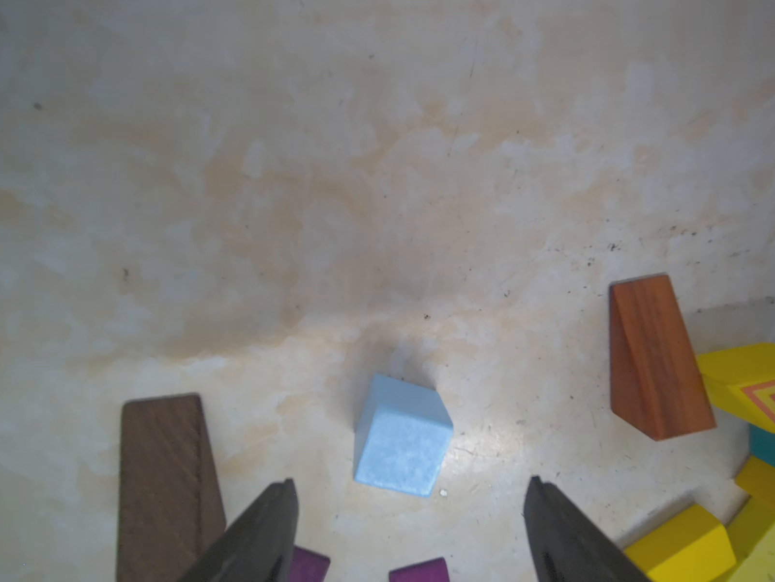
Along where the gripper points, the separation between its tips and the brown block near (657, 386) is 48 mm.
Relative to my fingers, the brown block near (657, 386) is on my right.
